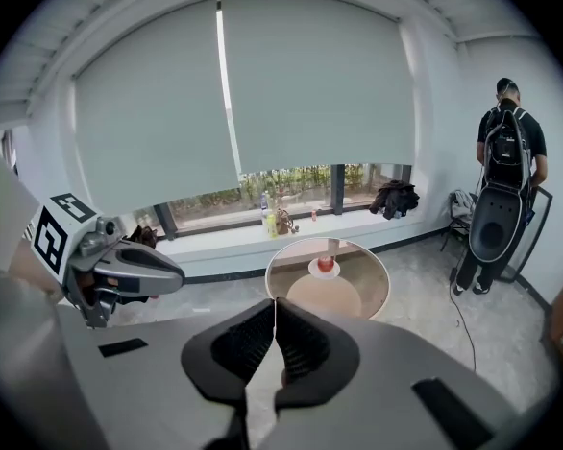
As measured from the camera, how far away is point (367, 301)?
2.024 feet

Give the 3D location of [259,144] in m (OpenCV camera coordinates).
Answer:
(-0.163, -0.631, 1.041)

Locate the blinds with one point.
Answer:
[320, 86]

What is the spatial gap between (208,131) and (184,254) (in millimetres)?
1058

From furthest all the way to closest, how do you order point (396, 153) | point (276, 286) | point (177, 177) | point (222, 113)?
point (396, 153) > point (177, 177) > point (222, 113) > point (276, 286)

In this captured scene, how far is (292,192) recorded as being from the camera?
57.64 inches

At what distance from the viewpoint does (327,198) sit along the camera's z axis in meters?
1.54

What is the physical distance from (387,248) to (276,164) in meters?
1.53

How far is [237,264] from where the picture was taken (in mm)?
1263

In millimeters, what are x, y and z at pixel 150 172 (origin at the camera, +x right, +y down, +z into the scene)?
(-1150, -475, 962)

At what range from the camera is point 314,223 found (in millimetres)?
1375

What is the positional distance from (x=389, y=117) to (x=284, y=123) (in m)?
1.05

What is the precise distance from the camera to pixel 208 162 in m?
1.04

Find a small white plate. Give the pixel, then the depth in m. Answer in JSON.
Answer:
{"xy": [324, 274], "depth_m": 0.694}

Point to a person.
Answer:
(491, 125)

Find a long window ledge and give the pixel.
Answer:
(214, 248)

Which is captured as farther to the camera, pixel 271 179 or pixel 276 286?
pixel 271 179

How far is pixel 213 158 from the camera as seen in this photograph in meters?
1.03

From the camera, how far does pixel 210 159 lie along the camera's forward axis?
3.380 ft

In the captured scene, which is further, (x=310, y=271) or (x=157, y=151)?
(x=157, y=151)

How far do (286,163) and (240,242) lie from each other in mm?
764
